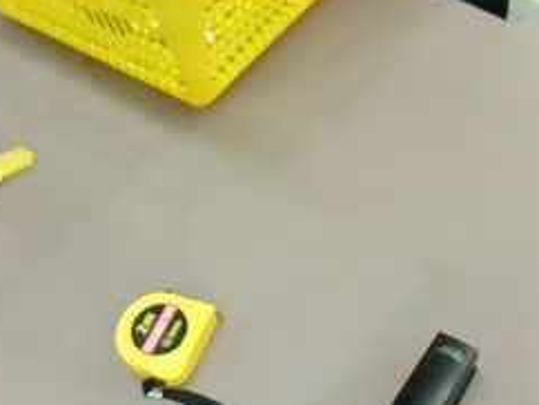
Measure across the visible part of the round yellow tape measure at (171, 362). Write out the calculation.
Actual span ≈ 7.5 cm
Edges: (162, 292), (176, 402)
Apparent span = √((176 − 162)² + (402 − 292)²) = 111 px
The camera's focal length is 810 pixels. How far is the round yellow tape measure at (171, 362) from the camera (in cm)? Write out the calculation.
Distance = focal length × actual span ÷ apparent span = 810 × 7.5 ÷ 111 = 54.7 cm
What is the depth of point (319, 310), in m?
0.539
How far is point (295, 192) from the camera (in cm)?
59.0
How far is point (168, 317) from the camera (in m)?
0.534
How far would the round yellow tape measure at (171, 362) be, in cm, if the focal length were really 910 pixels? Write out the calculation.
Distance = focal length × actual span ÷ apparent span = 910 × 7.5 ÷ 111 = 61.5 cm
